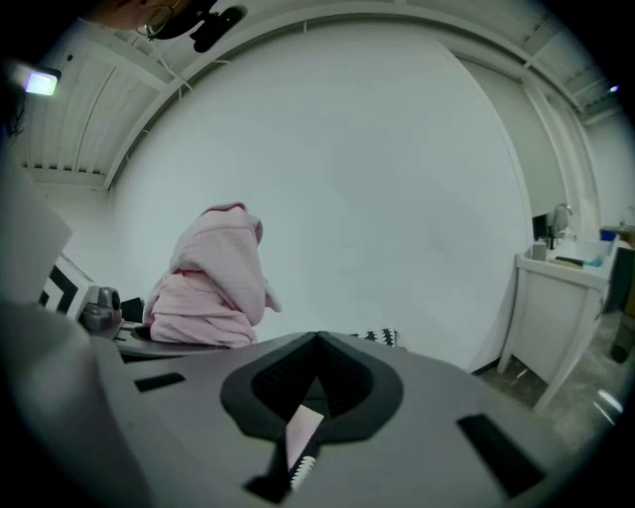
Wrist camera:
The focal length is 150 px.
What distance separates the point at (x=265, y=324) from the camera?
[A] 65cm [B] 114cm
A
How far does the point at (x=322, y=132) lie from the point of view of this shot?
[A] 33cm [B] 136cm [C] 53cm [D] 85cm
C
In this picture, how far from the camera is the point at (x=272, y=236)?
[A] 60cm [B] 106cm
A
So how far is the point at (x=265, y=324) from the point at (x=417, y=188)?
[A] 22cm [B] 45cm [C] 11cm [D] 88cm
D
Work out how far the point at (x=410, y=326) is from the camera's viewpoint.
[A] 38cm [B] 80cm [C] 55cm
C
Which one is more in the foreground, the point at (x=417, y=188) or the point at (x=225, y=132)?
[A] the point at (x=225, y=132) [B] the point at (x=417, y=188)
B
